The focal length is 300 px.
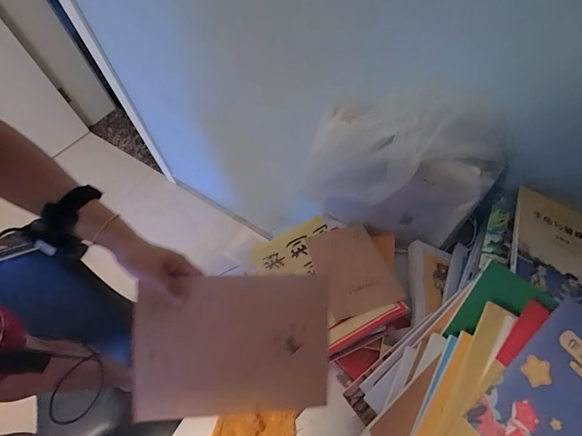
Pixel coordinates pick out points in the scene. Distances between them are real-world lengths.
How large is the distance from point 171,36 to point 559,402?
3.558ft

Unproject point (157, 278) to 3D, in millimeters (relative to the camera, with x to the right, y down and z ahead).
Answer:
(-174, 79, 393)

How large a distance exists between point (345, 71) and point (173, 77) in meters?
0.727

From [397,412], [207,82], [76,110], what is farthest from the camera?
[76,110]

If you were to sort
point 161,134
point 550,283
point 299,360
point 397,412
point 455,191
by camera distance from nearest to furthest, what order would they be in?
1. point 397,412
2. point 299,360
3. point 550,283
4. point 455,191
5. point 161,134

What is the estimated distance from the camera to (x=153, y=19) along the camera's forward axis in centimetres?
82.0

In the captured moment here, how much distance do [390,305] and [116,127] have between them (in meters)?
1.985

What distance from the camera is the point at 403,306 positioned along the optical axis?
0.547 meters

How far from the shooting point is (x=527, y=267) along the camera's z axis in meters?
0.469

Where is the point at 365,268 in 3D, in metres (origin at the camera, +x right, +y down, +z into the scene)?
(0.150, 0.102, 0.612)

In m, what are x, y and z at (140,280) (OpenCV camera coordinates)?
(-0.195, 0.081, 0.387)

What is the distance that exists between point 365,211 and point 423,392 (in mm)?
367

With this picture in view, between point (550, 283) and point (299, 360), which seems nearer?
point (299, 360)

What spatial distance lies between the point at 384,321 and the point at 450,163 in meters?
0.300

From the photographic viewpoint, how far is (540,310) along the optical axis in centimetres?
38.7

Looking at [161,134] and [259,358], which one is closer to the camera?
[259,358]

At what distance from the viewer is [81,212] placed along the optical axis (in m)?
0.354

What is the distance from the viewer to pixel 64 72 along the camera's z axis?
5.343 ft

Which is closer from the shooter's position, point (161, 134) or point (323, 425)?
point (323, 425)

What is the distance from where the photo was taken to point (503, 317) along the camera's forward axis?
38.4cm

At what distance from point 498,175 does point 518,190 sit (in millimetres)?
46

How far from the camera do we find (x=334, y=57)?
44.9 centimetres

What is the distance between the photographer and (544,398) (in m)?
0.354
